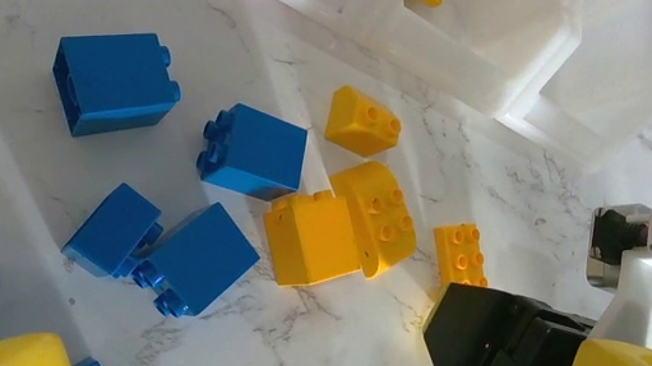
Q: Does the blue lego @ (114, 82) span more than 3 centimetres in width? Answer yes or no.
A: yes
Q: Which lateral direction should the blue lego @ (114, 82) be displaced in so that it is horizontally centred in the frame, the camera remaining stationary?
A: right
